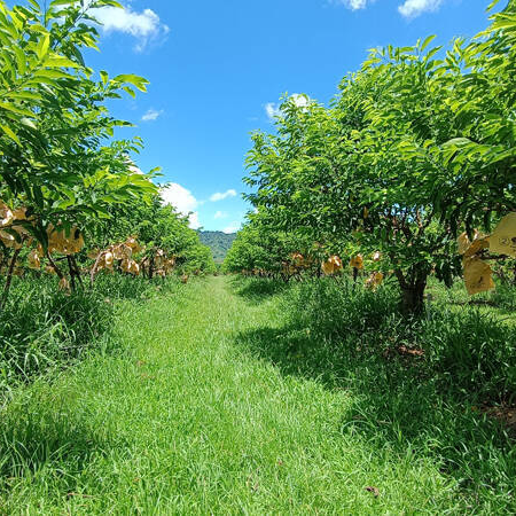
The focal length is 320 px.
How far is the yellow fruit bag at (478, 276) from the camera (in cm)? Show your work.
Edge pixels: (474, 257), (474, 294)
Physical span: about 30.9 cm
Span in pixels = 294 - 257 = 37 px
Distance = focal length * physical span / span in pixels = 320 * 30.9 / 37 = 267.2 cm
